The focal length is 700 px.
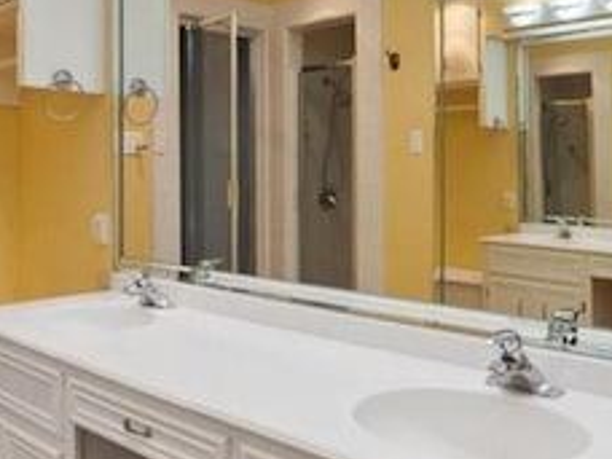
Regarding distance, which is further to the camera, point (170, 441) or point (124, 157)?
point (124, 157)

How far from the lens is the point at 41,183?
9.83 ft

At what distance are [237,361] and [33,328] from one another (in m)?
0.68

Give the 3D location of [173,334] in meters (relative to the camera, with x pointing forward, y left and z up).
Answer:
(1.96, 0.36, -0.28)

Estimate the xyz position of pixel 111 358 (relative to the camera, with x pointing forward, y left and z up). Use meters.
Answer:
(1.68, 0.45, -0.29)

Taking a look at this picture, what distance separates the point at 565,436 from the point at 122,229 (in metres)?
1.81

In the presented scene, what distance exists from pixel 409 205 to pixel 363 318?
316mm

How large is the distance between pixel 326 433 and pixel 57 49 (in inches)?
71.6

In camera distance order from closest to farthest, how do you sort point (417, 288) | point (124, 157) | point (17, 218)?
point (417, 288) < point (124, 157) < point (17, 218)

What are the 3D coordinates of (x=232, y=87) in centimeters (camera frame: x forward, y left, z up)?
(228, 24, 48)

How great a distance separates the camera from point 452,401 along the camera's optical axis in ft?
4.61

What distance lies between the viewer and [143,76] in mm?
2484

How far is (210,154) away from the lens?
2364 millimetres

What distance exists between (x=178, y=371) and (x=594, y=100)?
1093mm

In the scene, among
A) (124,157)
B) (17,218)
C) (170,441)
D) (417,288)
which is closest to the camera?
(170,441)

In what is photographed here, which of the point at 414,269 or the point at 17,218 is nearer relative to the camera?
the point at 414,269

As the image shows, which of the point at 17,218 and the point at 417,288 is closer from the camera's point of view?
the point at 417,288

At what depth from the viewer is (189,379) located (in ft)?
4.97

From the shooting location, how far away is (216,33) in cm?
228

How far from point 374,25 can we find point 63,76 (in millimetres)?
1194

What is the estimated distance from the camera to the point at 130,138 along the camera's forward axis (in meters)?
2.55

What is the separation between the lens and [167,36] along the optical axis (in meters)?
2.39

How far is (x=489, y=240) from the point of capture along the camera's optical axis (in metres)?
1.67
